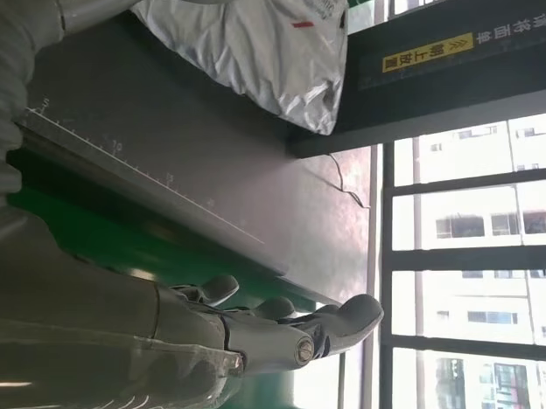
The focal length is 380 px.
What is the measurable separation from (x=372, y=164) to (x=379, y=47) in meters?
0.41

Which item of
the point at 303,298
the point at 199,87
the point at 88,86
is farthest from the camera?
the point at 303,298

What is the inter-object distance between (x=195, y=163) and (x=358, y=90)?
0.20m

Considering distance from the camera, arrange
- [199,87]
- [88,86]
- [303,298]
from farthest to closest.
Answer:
[303,298] → [199,87] → [88,86]

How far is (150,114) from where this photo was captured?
0.26 metres

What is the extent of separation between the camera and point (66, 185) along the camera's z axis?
0.776ft

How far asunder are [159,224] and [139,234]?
30 millimetres

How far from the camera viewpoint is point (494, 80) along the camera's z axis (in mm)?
319

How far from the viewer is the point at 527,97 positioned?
0.999 ft

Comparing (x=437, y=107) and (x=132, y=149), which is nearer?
(x=132, y=149)

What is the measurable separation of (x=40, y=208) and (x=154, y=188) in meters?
0.07

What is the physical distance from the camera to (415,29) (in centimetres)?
38.4

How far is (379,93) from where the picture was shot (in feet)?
1.25

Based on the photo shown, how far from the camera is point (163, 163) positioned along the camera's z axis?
0.27 meters

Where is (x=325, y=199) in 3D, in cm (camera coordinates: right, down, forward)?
(8.2, -0.7, 58.2)

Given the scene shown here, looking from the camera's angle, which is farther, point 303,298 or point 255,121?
point 303,298

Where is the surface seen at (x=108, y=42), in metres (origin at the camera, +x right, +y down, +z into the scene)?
(-0.103, -0.102, 0.239)

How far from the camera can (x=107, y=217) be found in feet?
0.93

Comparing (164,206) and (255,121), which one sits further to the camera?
(255,121)

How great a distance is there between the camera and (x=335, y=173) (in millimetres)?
619

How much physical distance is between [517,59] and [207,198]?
0.28 metres

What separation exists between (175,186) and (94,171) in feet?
0.20

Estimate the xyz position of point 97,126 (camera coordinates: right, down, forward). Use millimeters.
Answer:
(-106, -47, 228)
